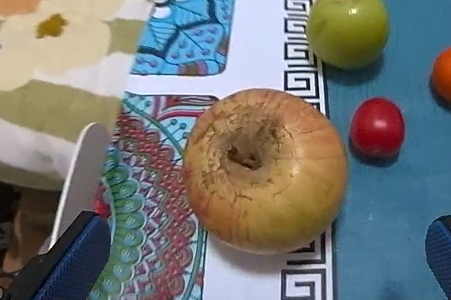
1. If you cut the picture in two and binned the half without the green apple seen at (349, 25), which half, left or right, did you bin?
left
2. If the big yellow-red apple seen at (266, 170) and the small red fruit seen at (378, 126) were each laid flat in a case, which would need the shorter case, the small red fruit seen at (378, 126) or the big yellow-red apple seen at (266, 170)?
the small red fruit
3. An arrow in the image starts at the big yellow-red apple seen at (266, 170) and ends at the green apple seen at (349, 25). Ignoring vertical movement, which way does it point, left or right?
right
4. Reading the picture like a line of English text, which of the small red fruit seen at (378, 126) or the big yellow-red apple seen at (266, 170) would you reach first?
the big yellow-red apple
5. With a depth crop keeping only points closer than some threshold, which of the green apple seen at (349, 25) or the big yellow-red apple seen at (266, 170) could be kept while the other is removed?
the big yellow-red apple
6. Looking from the bottom of the picture upward, is the green apple seen at (349, 25) seen later than the small red fruit seen at (378, 126)?
yes
